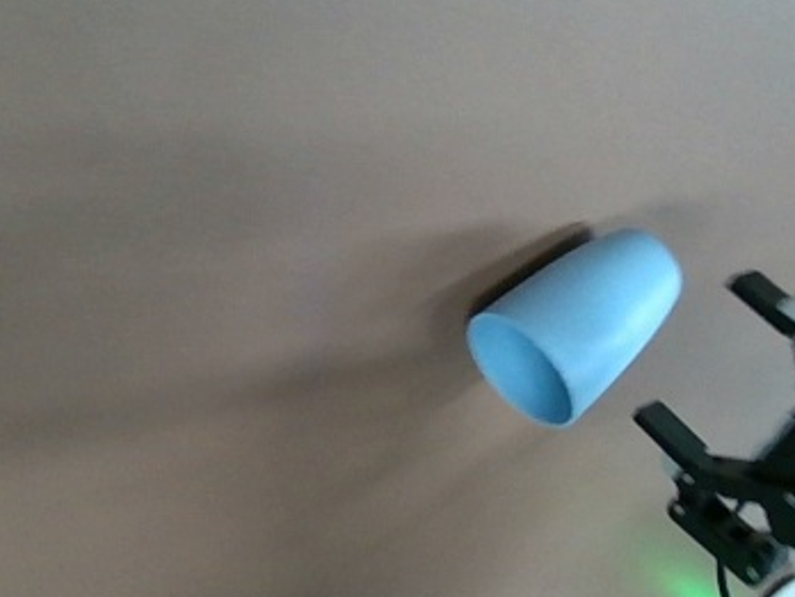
1. What width must the gripper clear to close on the cup? No need to be exact.
Just about 3 inches.
2. How long is it, the cup? No need to be exact.
Best guess, 5 inches.
